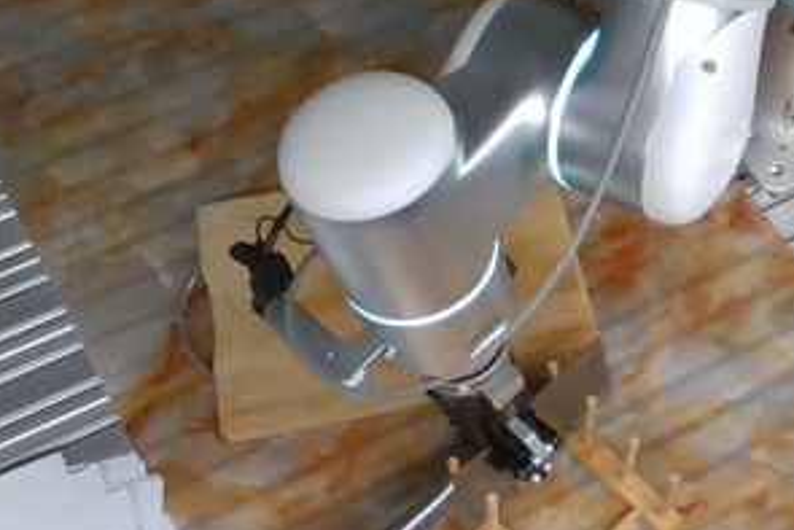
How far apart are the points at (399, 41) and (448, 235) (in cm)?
10.7
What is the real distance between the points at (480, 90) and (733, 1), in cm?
13.8
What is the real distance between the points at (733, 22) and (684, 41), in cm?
2.7
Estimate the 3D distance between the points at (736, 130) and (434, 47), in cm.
17.0
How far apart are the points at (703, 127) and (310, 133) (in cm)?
20.2
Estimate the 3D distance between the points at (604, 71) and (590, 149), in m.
0.042
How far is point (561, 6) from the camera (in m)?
0.701
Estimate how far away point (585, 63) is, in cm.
67.0
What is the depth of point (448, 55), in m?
0.671
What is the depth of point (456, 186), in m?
0.655
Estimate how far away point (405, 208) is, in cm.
63.6
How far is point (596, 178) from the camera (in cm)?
68.2
